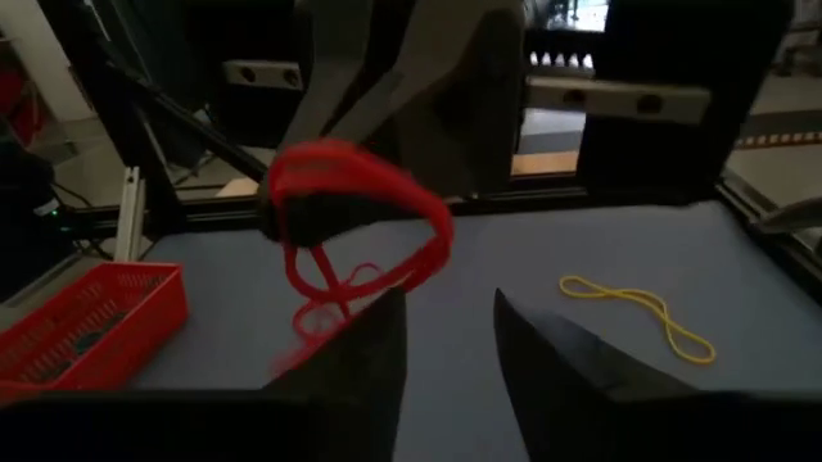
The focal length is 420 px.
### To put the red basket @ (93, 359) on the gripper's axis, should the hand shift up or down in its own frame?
down

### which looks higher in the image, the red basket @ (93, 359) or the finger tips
the finger tips

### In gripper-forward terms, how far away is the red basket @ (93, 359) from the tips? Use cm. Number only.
17.8

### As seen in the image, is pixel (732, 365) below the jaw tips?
yes

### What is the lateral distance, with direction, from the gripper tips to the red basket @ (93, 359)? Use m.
left 0.267

